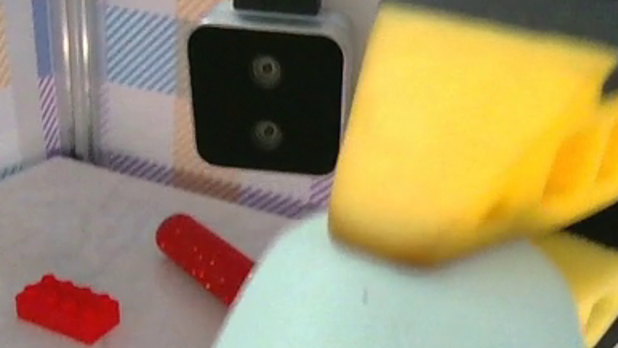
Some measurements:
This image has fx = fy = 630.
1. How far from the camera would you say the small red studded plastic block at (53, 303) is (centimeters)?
43.2
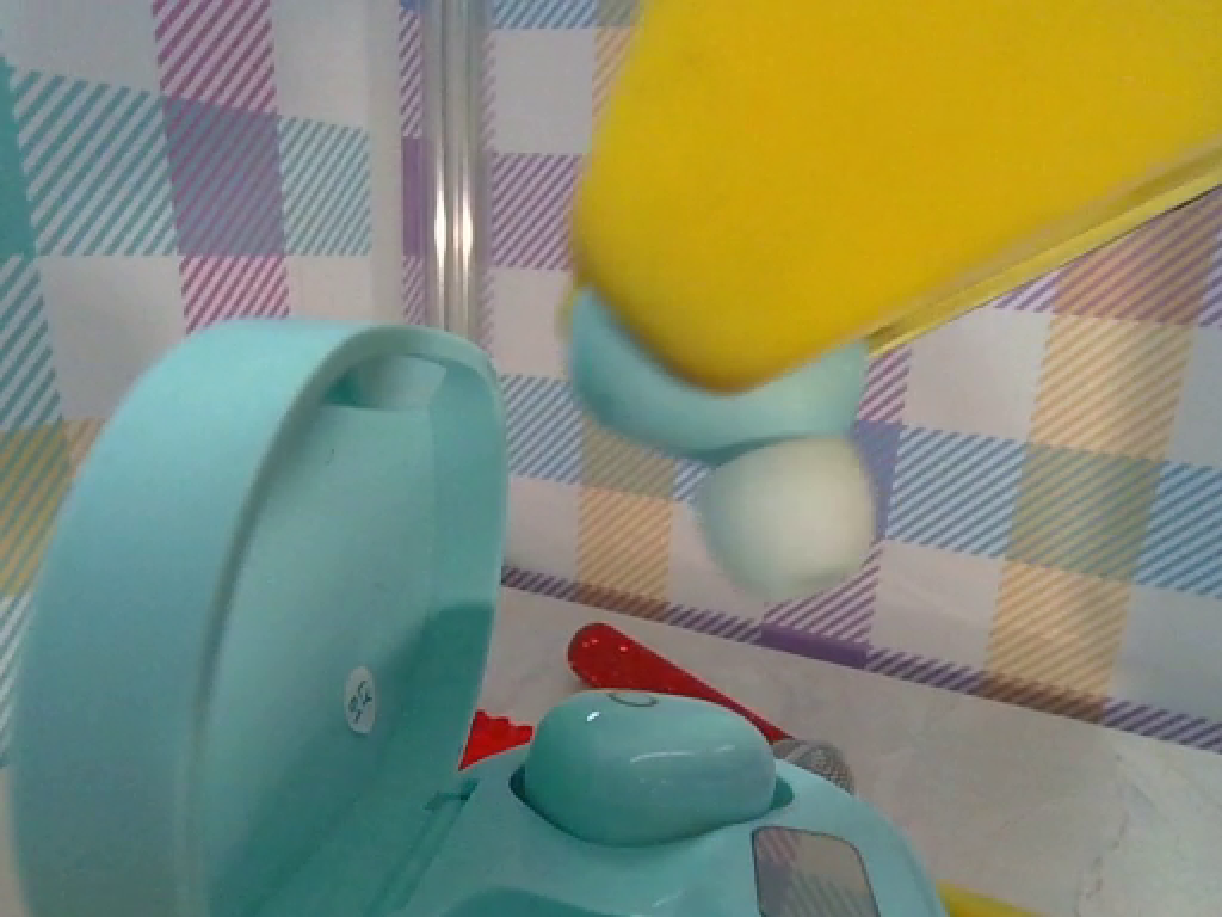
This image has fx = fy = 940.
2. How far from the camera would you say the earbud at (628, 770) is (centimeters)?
7.9
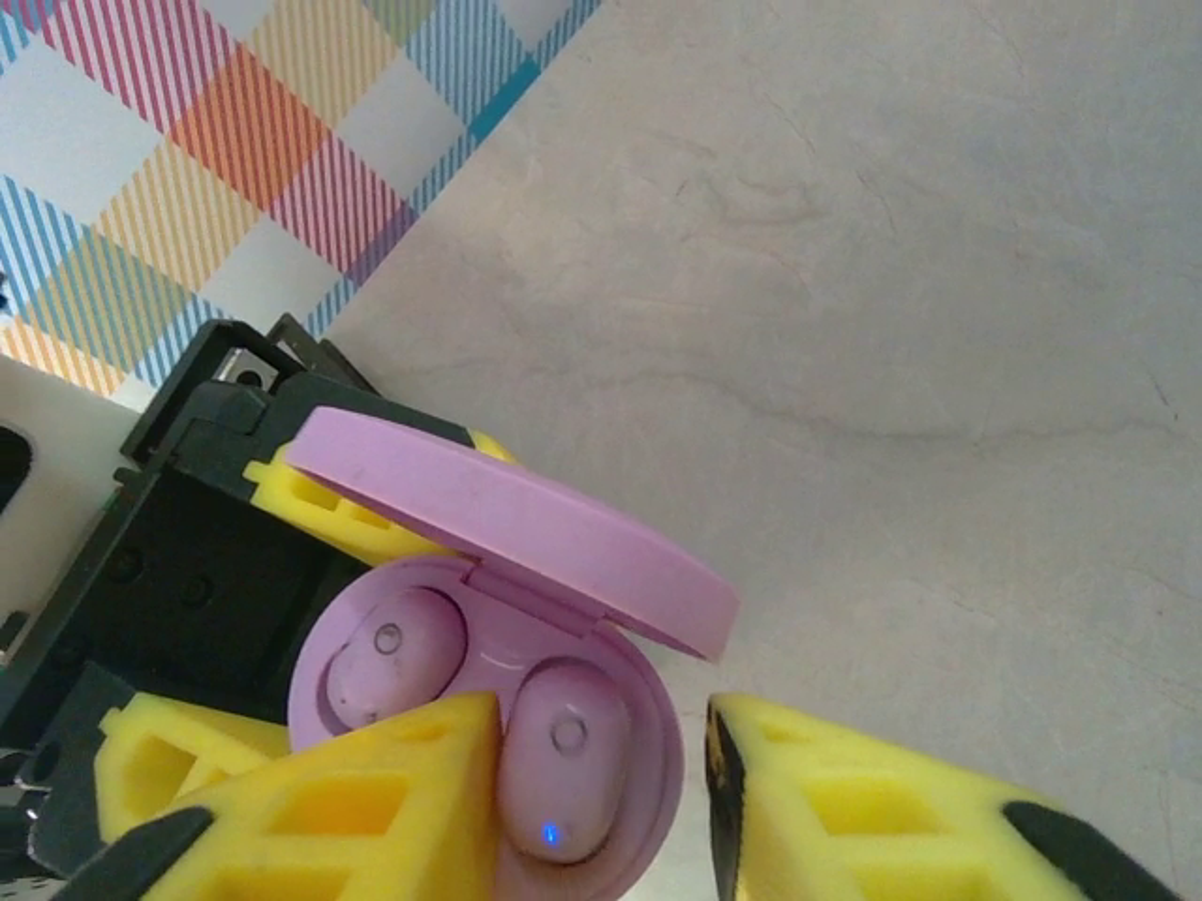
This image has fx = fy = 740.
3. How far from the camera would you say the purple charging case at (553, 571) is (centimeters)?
7.0
